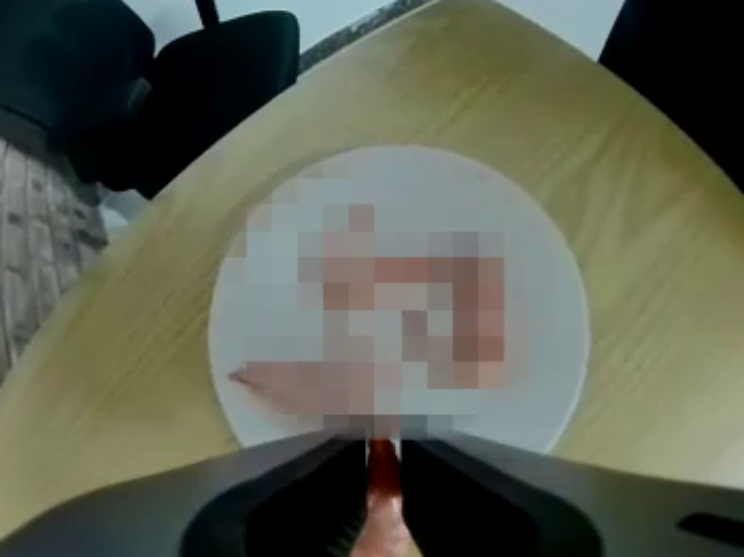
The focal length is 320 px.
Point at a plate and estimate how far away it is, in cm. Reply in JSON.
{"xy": [545, 281], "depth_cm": 12.0}
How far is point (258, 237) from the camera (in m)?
0.139
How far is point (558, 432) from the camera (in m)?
0.101
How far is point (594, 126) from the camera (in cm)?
14.7
